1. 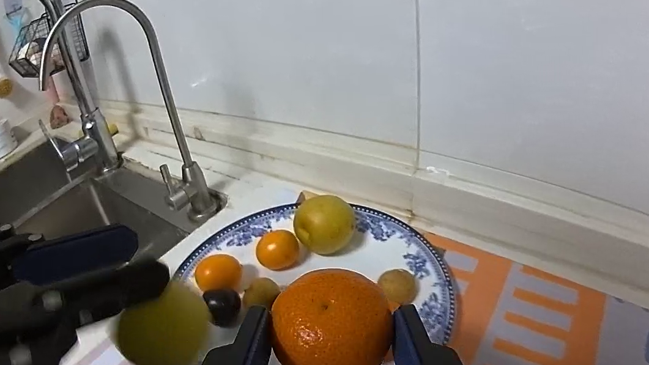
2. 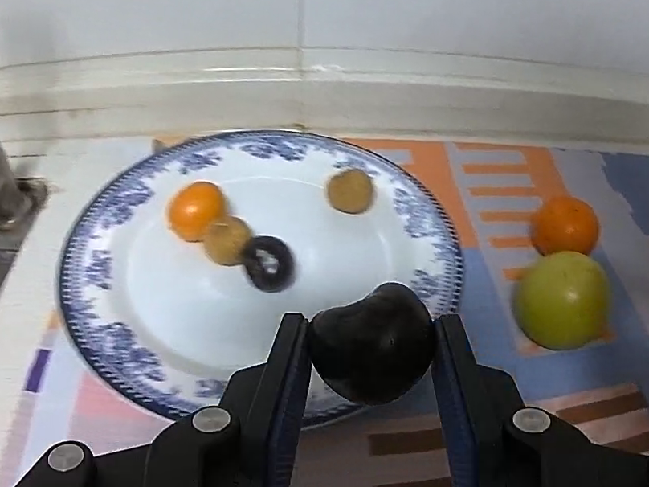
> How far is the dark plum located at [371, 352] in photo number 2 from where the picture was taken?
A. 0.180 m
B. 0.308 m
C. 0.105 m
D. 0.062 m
C
